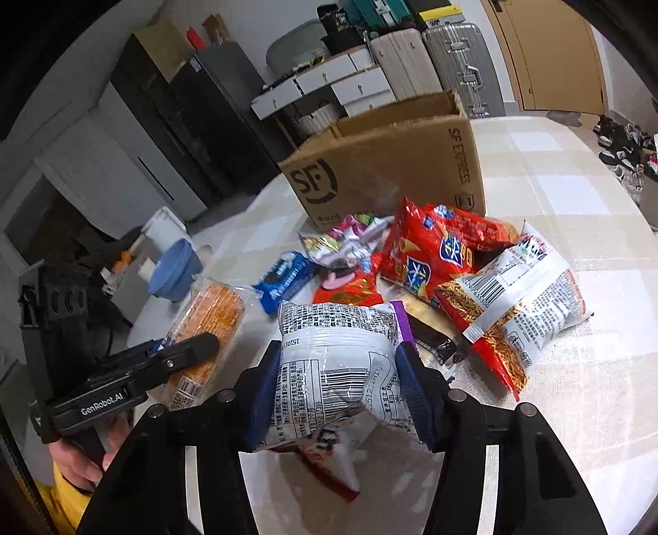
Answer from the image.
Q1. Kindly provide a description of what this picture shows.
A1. A black two-fingered gripper grasps a packet among assorted packaged snacks and a cardboard box on a table with a checked cloth, while a second handheld device is visible at the left and household furnishings stand behind.

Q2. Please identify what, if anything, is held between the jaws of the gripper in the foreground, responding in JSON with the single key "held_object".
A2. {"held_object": "white snack packet with printed text and a barcode"}

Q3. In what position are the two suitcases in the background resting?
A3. Standing upright

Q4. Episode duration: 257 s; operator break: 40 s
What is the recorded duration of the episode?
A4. 257 s

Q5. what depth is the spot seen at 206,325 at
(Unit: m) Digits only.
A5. 0.181

